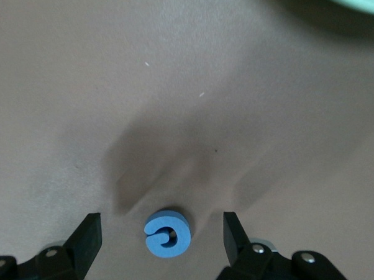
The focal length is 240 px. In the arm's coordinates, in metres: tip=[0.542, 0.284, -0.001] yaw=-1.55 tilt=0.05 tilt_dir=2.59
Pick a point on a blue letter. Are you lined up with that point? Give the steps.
Blue letter: pixel (168, 233)
Going straight down, the gripper lands at: (161, 219)
Offset right in the image ~ 0.005 m
Offset up in the image ~ -0.009 m
Image right, in the arm's axes = (cos(yaw), sin(yaw)) = (cos(-1.55), sin(-1.55)) = (0.021, -1.000)
Image up, in the arm's axes = (-sin(yaw), cos(yaw)) = (1.000, 0.021)
Move = offset right * image right + offset up * image up = 0.005 * (0.021, -1.000) + (-0.009) * (1.000, 0.021) = (-0.009, -0.005) m
New position = tip + move = (0.542, 0.284) + (-0.009, -0.005) = (0.533, 0.279) m
Distance to move = sqrt((-0.009)**2 + (-0.005)**2) = 0.010 m
Lined up (within 0.02 m)? 0.010 < 0.02, so yes
